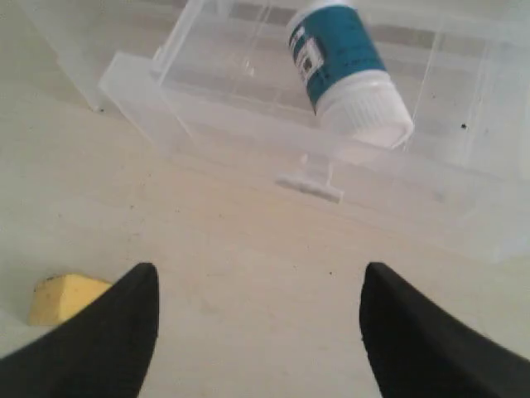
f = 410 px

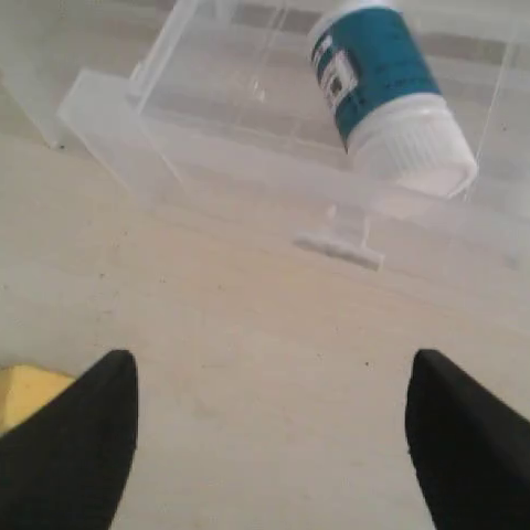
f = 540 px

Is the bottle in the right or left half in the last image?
right
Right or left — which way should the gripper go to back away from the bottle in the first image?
left
